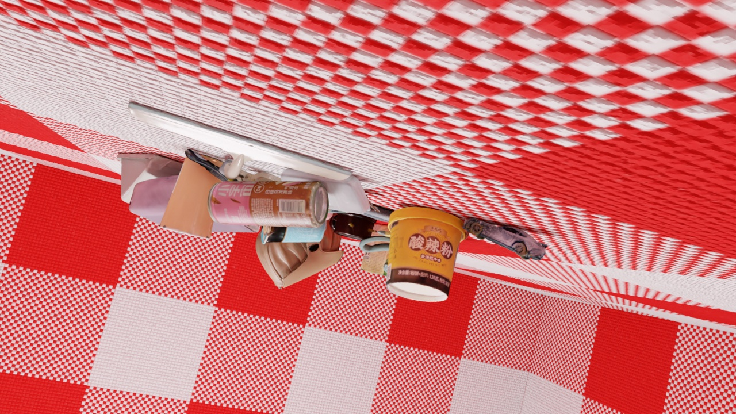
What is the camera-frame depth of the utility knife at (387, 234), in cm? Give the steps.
Edges: (374, 237), (469, 234)
Real size across the line of sight ~ 17.1 cm
Size in pixels = sqrt((469 - 374)**2 + (237 - 234)**2) = 95 px
Focal length ~ 530 px
Distance from the camera = focal length * real size / size in pixels = 530 * 17.1 / 95 = 95.4 cm
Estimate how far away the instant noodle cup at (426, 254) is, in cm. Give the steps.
Edges: (424, 207), (424, 301)
Real size across the line of sight ~ 14.2 cm
Size in pixels = 301 - 207 = 94 px
Distance from the camera = focal length * real size / size in pixels = 530 * 14.2 / 94 = 80.1 cm
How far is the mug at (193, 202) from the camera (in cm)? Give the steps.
Edges: (202, 166), (177, 232)
Real size across the line of sight ~ 10.9 cm
Size in pixels = sqrt((202 - 177)**2 + (232 - 166)**2) = 71 px
Distance from the camera = focal length * real size / size in pixels = 530 * 10.9 / 71 = 81.4 cm
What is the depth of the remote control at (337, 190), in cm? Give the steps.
Edges: (281, 180), (363, 188)
Real size across the line of sight ~ 10.8 cm
Size in pixels = sqrt((363 - 281)**2 + (188 - 180)**2) = 82 px
Distance from the camera = focal length * real size / size in pixels = 530 * 10.8 / 82 = 69.8 cm
